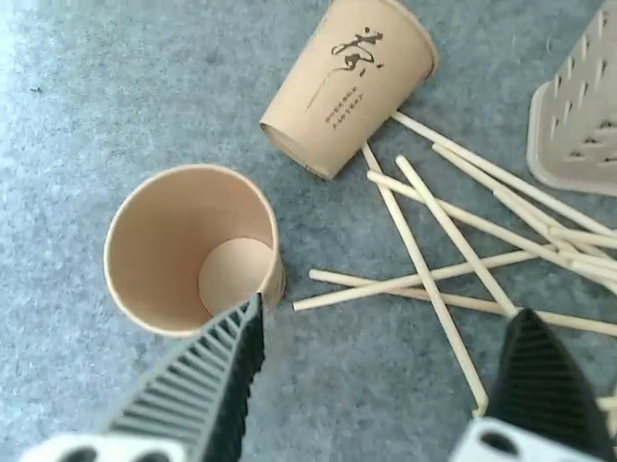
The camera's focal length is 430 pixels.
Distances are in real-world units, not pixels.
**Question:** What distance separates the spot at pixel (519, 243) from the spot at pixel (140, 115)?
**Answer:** ~0.244m

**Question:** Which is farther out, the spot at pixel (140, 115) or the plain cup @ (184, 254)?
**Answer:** The spot at pixel (140, 115)

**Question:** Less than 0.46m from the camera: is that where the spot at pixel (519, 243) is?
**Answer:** Yes

